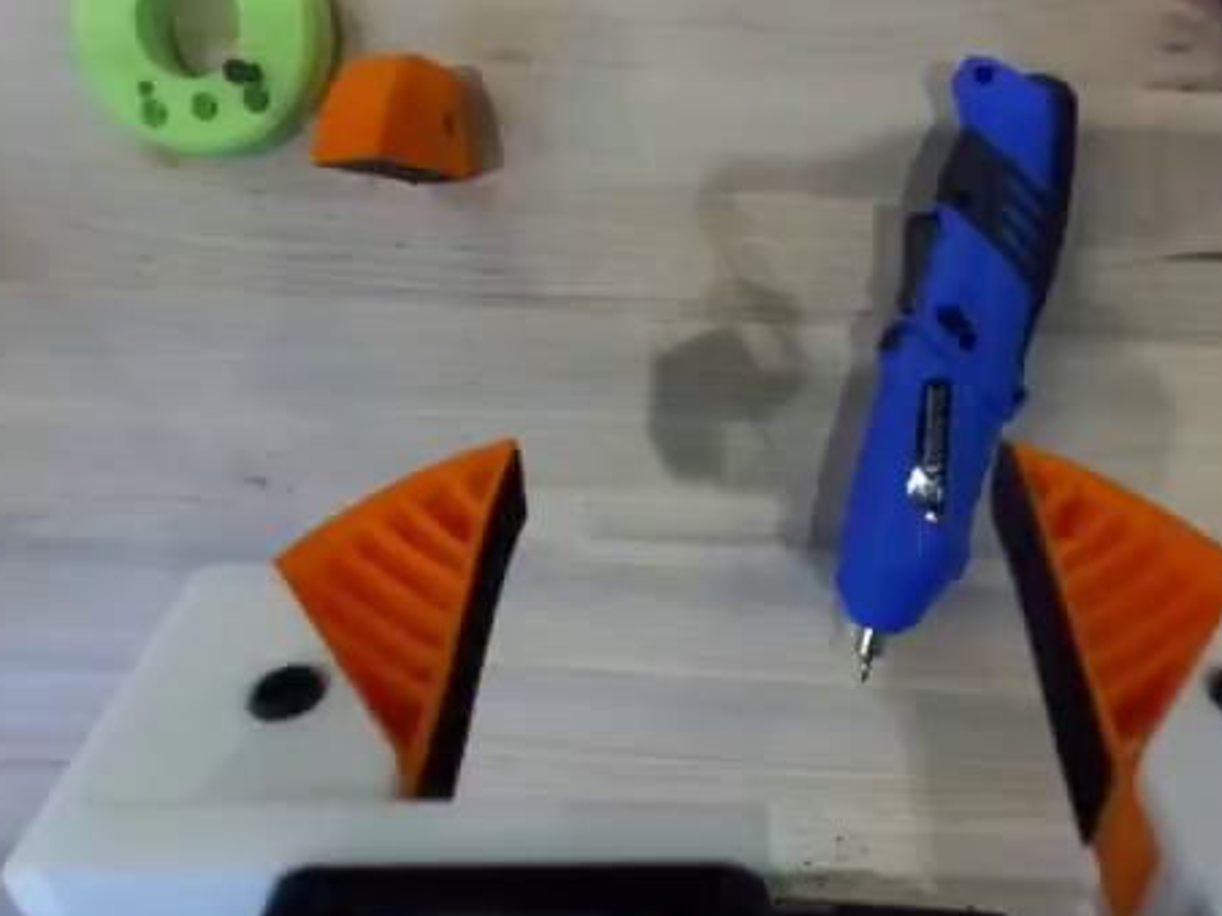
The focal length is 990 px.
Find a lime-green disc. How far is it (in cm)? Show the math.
Location: (220, 112)
Edge pixels: (77, 52), (331, 52)
Size in pixels = 331 − 77 = 254 px
Real size ≈ 8.8 cm
Distance = focal length × real size / size in pixels = 990 × 8.8 / 254 = 34.3 cm
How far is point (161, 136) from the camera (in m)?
0.354
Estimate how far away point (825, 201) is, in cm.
36.9
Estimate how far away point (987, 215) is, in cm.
33.2
